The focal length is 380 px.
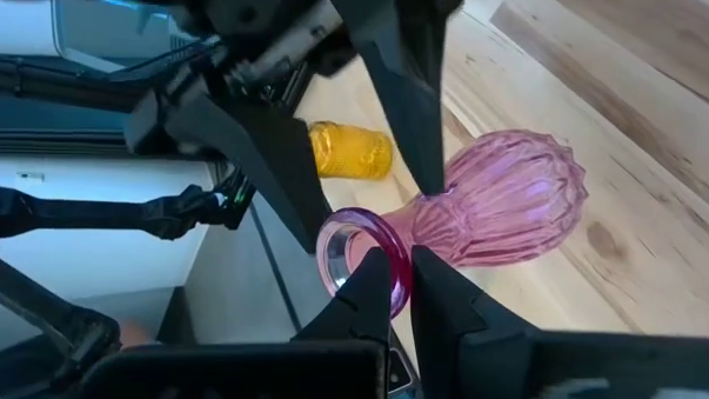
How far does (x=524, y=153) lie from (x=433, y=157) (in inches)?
1.71

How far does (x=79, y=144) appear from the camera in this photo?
2.611 metres

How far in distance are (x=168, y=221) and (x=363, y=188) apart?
398 mm

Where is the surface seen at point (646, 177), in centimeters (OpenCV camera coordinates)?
(21.1, -1.6, 26.9)

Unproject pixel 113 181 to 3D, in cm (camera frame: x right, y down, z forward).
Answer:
(-174.7, -12.8, 278.6)

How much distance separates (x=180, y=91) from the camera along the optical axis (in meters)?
0.161

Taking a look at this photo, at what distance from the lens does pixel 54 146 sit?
257.3 centimetres

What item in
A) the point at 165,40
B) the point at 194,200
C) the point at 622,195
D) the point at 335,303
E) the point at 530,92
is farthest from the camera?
the point at 165,40

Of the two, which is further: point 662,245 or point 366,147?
point 366,147

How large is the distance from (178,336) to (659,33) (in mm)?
4497

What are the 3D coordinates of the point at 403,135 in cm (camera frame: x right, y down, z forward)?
(1.5, -2.0, 11.8)

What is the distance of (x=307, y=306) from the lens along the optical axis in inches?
84.86

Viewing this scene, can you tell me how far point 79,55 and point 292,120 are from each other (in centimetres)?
159.9

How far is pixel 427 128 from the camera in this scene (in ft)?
0.395

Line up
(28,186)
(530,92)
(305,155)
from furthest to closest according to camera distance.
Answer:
(28,186) > (530,92) > (305,155)

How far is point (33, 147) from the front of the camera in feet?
8.306

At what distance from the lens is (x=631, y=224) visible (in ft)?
0.903

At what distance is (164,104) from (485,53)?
313mm

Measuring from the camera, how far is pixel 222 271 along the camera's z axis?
3097mm

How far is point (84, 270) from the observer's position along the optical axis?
9.978ft

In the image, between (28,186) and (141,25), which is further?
(28,186)

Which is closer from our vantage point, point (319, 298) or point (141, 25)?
point (141, 25)

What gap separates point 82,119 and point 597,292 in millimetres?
3094
